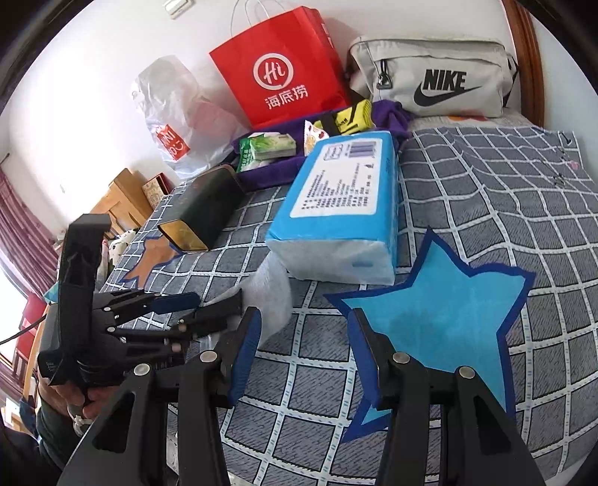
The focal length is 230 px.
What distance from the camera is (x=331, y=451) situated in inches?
3.98

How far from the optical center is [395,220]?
0.171 meters

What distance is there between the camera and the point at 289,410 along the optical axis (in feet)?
0.431

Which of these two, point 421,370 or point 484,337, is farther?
point 484,337

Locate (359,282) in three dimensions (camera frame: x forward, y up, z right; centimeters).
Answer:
(17.5, -2.1, 4.3)

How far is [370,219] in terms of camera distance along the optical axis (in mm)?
140

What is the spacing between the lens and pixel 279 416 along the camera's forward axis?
0.427 feet

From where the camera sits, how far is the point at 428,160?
0.799 ft

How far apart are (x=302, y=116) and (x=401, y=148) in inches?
9.60

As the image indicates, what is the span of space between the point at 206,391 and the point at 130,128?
102.2 centimetres

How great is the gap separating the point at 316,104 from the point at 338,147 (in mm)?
268

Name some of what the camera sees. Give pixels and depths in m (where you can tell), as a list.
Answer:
- red paper bag [284, 66]: 0.339 m
- plastic bag [175, 112]: 0.373 m
- Nike bag [434, 74]

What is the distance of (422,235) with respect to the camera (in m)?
0.182

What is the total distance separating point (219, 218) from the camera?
11.79 inches

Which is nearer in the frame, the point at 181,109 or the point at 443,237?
the point at 443,237

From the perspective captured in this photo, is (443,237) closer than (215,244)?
Yes

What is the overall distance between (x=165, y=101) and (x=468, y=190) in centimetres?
57.2

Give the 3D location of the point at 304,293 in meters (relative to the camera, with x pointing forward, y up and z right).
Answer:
(0.190, -0.033, 0.001)
